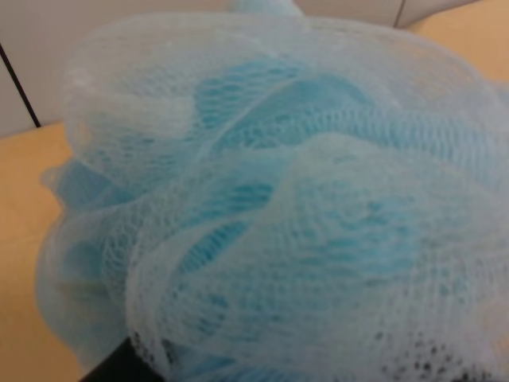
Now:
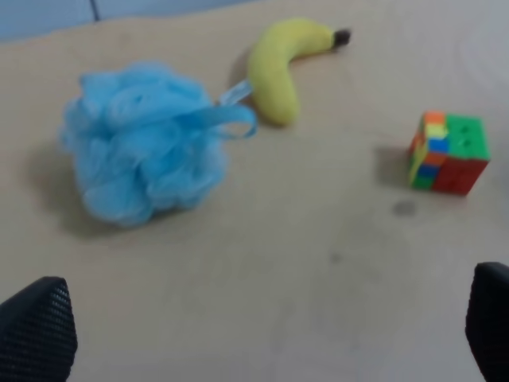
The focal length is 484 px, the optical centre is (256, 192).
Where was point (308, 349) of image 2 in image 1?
out of view
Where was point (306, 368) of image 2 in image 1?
out of view
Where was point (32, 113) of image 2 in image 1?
out of view
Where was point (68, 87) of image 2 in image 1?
out of view
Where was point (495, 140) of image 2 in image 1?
out of view
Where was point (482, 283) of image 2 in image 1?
on the gripper
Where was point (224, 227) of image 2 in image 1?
out of view
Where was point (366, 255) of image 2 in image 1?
out of view
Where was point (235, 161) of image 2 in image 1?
out of view
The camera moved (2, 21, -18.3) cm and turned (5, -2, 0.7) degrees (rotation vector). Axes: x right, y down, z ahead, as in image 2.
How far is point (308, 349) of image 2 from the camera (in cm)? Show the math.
Match in image 1: out of view, so can't triangulate
Depth ≈ 37.8 cm
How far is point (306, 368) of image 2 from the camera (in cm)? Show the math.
Match in image 1: out of view, so can't triangulate
Depth ≈ 36.9 cm
